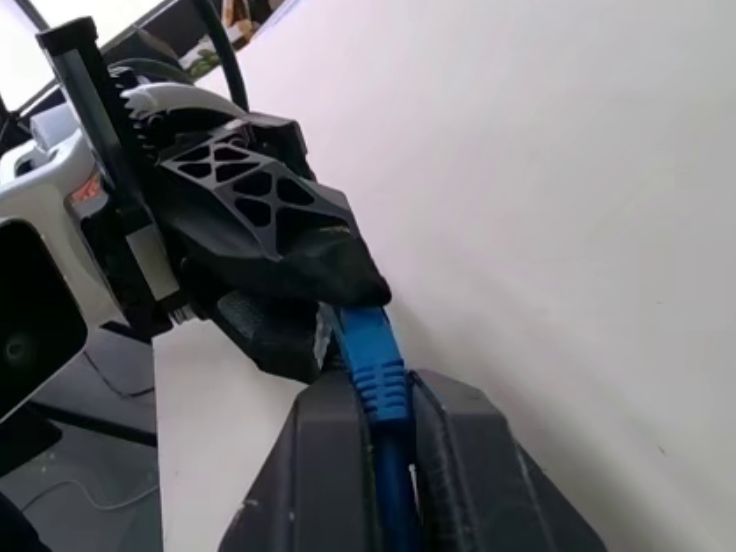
Q1. In terms of depth, which comes first from the camera: the spot at pixel 436,199 or the spot at pixel 187,303?
A1. The spot at pixel 187,303.

Q2. Please estimate how far the spot at pixel 187,303 lies from the spot at pixel 554,118.
A2. 199 mm.

Q3. Depth of the spot at pixel 534,380 from the viewer?
A3. 218 mm.

Q4. What is the depth value of the spot at pixel 554,118?
A4. 311 mm.

Q5. distance camera the spot at pixel 264,340
A5. 144 mm.

Q6. What distance separates the spot at pixel 238,178 from the camera?
A6. 134 mm.

Q7. Is the spot at pixel 649,306 at less than 100 mm from the camera?
A7. No.

Q8. Judging from the image, how far is the spot at pixel 649,306 from the spot at pixel 238,178?
A8. 139 mm.

